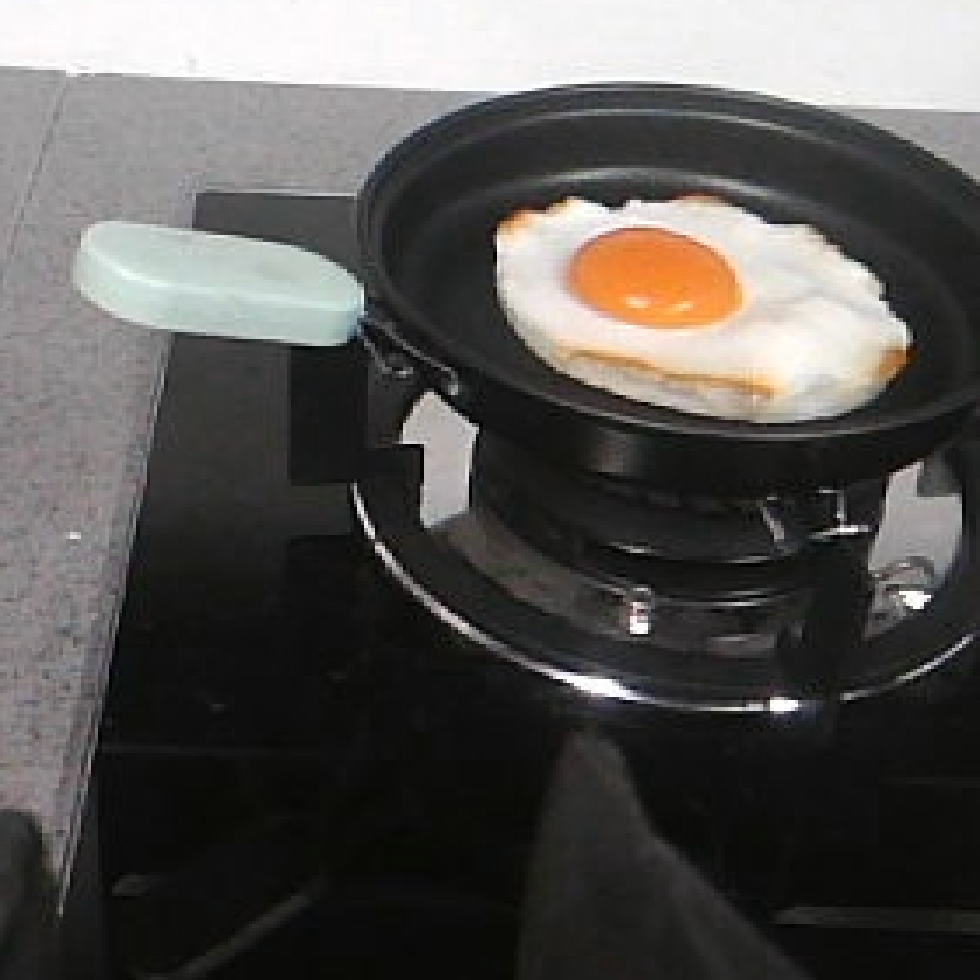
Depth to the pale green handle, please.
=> 335 mm
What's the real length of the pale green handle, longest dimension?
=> 60 mm
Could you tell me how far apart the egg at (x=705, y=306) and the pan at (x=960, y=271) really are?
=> 67 mm
